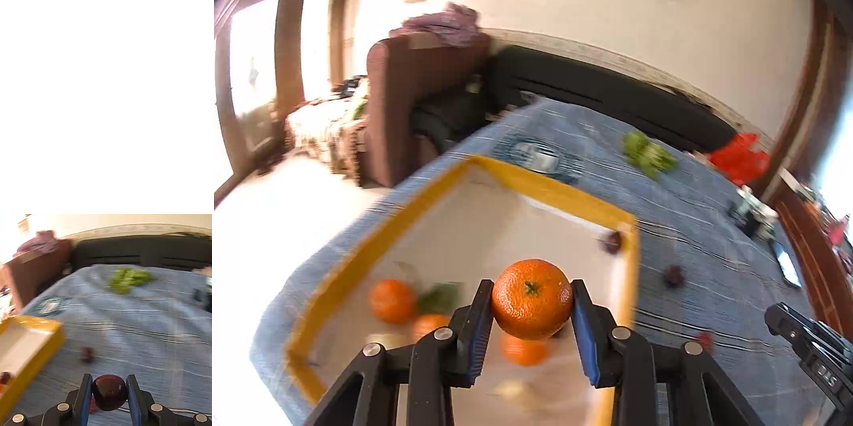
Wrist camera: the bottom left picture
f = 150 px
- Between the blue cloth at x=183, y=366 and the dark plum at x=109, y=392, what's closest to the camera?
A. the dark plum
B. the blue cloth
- A.
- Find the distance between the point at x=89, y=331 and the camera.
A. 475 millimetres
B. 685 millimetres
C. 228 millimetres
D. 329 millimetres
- D.
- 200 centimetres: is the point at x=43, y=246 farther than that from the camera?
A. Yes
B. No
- B.
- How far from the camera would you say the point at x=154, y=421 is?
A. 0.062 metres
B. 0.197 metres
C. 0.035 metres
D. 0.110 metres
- A.
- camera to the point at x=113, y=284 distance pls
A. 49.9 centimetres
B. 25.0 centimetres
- A.
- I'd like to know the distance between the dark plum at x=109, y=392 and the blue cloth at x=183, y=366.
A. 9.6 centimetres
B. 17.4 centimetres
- B.
